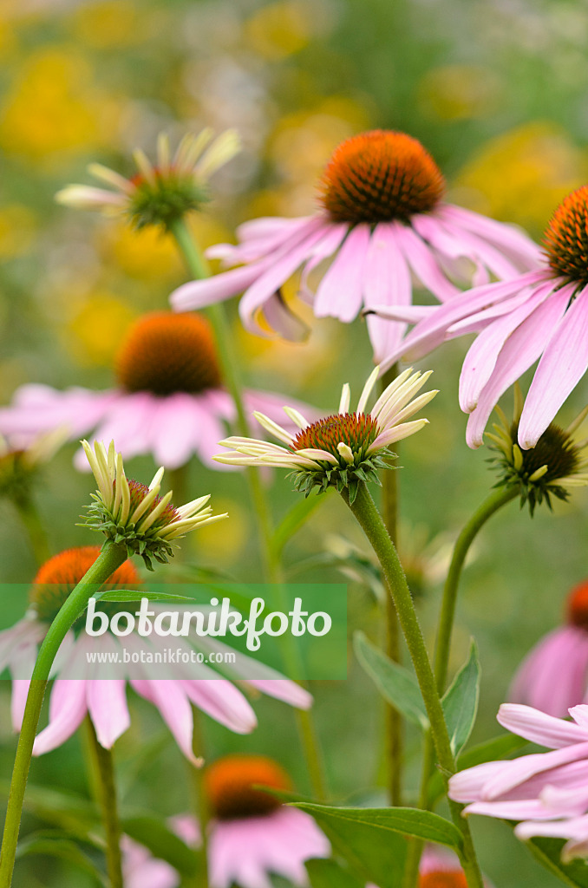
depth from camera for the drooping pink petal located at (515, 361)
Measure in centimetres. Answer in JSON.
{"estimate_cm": 33.4}
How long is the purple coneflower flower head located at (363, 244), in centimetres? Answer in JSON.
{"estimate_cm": 10.7}
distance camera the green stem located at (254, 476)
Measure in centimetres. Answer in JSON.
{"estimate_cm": 42.6}
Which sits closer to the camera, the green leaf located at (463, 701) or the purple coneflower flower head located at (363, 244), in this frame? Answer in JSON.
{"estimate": "green leaf"}
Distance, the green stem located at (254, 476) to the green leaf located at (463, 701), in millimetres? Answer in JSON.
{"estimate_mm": 122}
